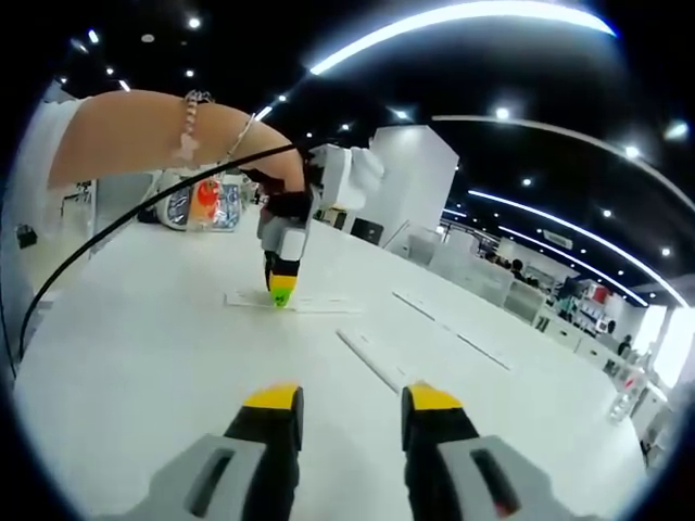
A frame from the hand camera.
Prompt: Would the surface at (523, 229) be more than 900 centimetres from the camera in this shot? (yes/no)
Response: No

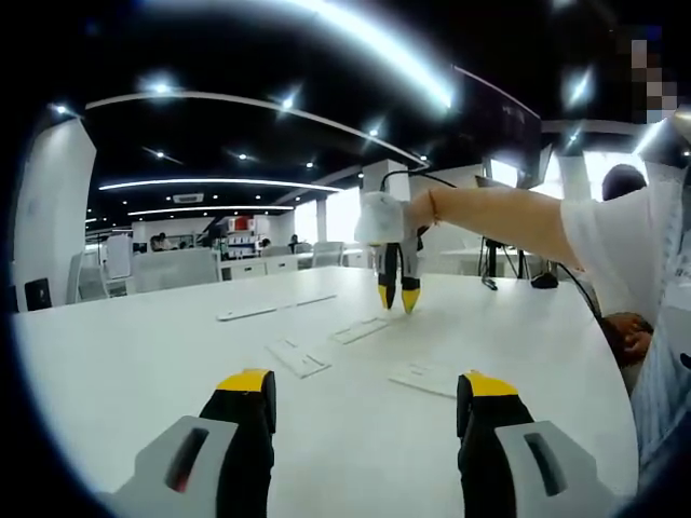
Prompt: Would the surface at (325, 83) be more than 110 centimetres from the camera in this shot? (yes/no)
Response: Yes

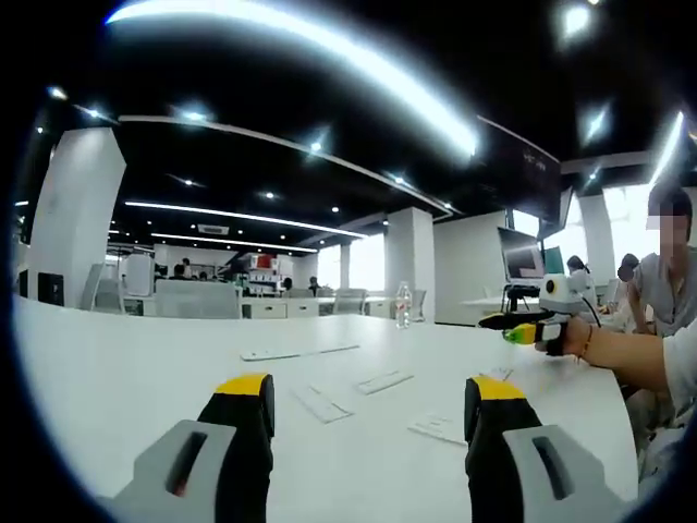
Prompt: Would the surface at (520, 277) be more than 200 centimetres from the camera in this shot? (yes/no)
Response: No

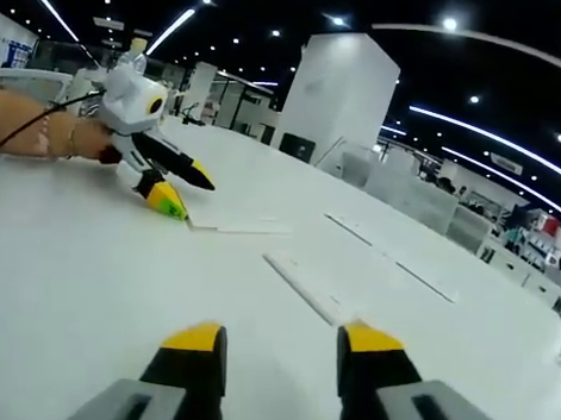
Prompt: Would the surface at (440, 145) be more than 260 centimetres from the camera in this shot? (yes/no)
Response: Yes

